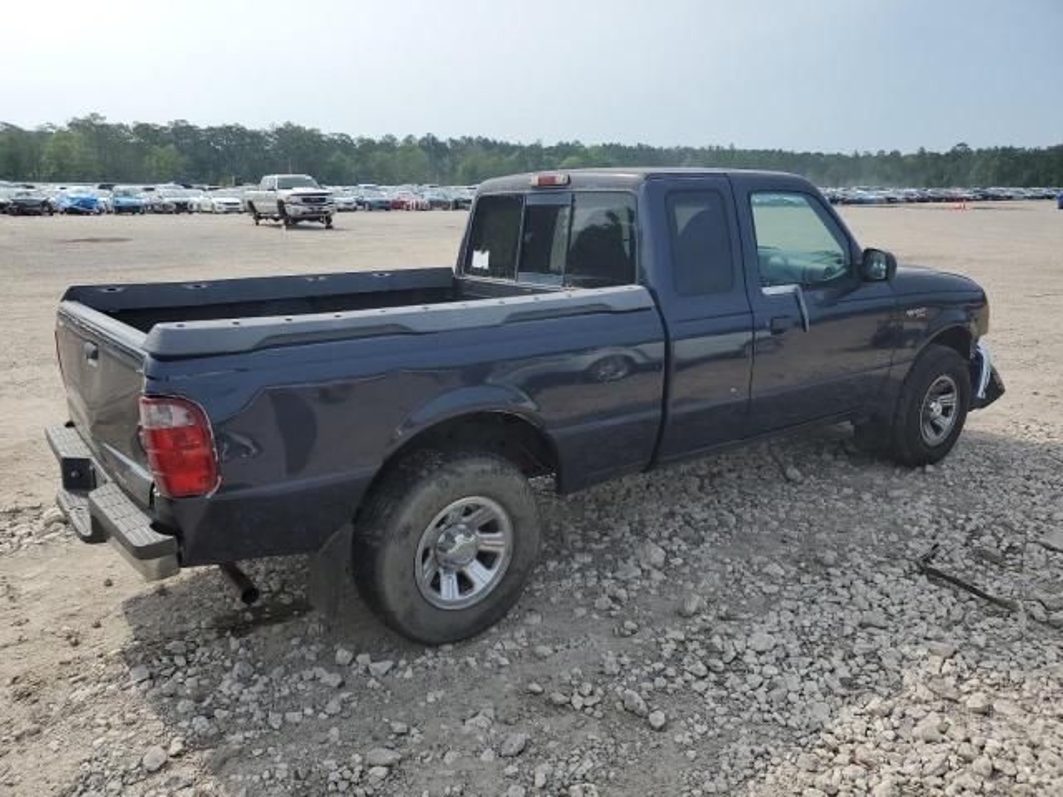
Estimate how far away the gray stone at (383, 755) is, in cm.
288.5
